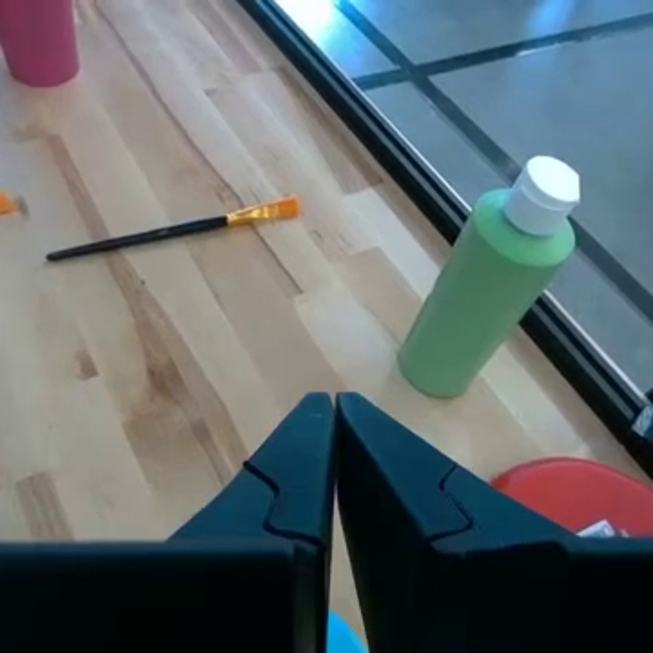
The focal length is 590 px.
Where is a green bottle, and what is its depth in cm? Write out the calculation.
Pixel: (481, 289)
Edges: (454, 247), (530, 306)
Apparent size = √((530 − 454)² + (306 − 247)²) = 96 px
True size ≈ 4.8 cm
Distance = focal length × true size ÷ apparent size = 590 × 4.8 ÷ 96 = 29.5 cm
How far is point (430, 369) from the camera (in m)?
0.358
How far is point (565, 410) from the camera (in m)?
0.380
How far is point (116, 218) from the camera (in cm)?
42.8
